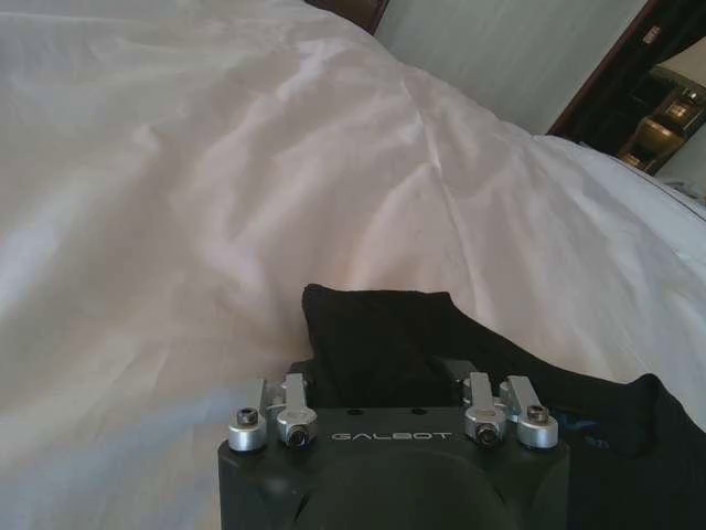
<question>Guess how far pixel (34, 198) is from the lens. Report lengths in millimeters. Format: JSON</question>
<answer>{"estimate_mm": 192}</answer>
<question>Which is farther out, pixel (468, 71) or pixel (491, 167)? Format: JSON</question>
<answer>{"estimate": "pixel (468, 71)"}</answer>
<question>How much more remote from the camera is pixel (608, 57) than pixel (674, 488) in millimeters? Format: JSON</question>
<answer>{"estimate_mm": 2734}</answer>
<question>i need the depth for pixel (670, 358)
Report lengths in millimeters. Format: JSON</question>
<answer>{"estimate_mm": 413}</answer>
<question>i need the depth for pixel (118, 511)
Report lengths in millimeters. Format: JSON</question>
<answer>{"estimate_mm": 111}</answer>
<question>If you measured straight from pixel (674, 488) to pixel (118, 511) with a ruler, what would you get in millimeters? Format: JSON</question>
<answer>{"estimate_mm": 277}</answer>
